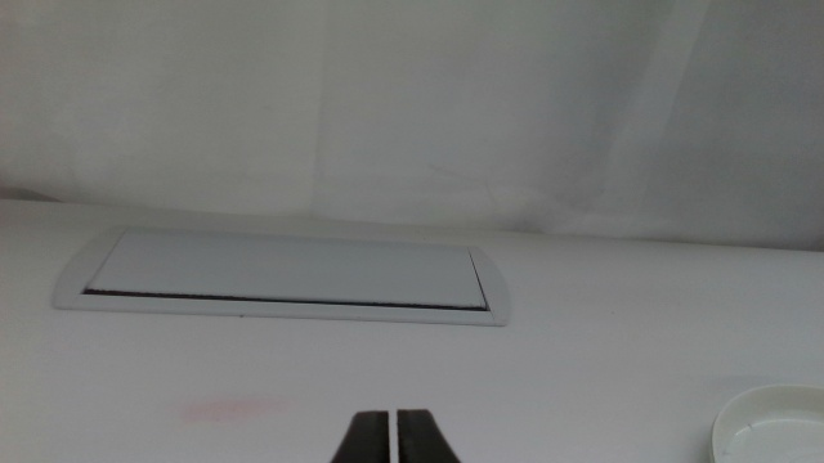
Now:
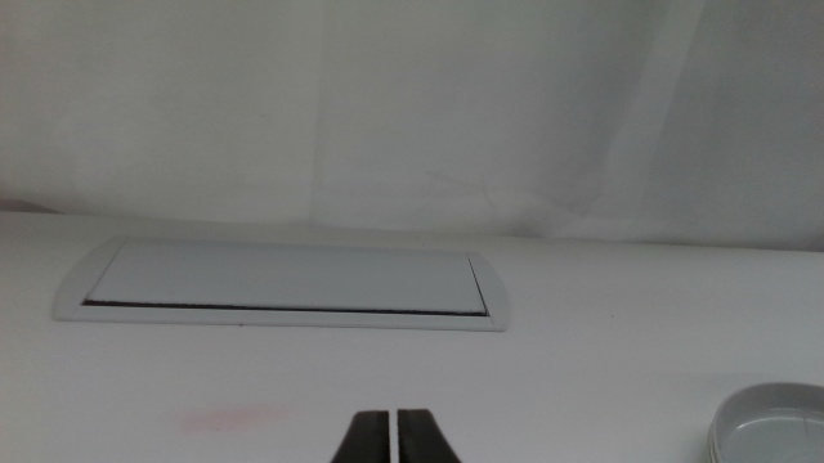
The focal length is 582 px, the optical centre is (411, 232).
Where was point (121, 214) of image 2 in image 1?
[122, 203]
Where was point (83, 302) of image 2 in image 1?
[83, 291]
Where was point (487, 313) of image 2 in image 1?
[487, 307]
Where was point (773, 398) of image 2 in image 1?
[774, 397]
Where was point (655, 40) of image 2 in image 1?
[662, 36]
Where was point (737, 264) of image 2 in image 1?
[739, 263]
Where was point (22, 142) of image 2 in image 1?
[23, 129]
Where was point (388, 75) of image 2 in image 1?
[392, 67]
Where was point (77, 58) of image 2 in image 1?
[79, 45]
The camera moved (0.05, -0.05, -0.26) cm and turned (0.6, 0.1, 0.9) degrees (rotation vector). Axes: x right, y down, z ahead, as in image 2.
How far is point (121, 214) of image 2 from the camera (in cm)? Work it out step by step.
Same point in image 1: (122, 203)
Lens distortion: small
Corrected for the turn = (122, 203) rotated by (-0.6, -0.1, -0.9) degrees = (120, 214)
Shift in x = 120 - 121 = -1 px, too small to triangulate
Depth ~ 55.0 cm
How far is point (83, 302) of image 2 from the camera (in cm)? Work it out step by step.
Same point in image 1: (83, 291)
Lens distortion: small
Corrected for the turn = (83, 291) rotated by (-0.6, -0.1, -0.9) degrees = (82, 302)
Shift in x = 82 - 83 = -1 px, too small to triangulate
Depth ~ 42.4 cm
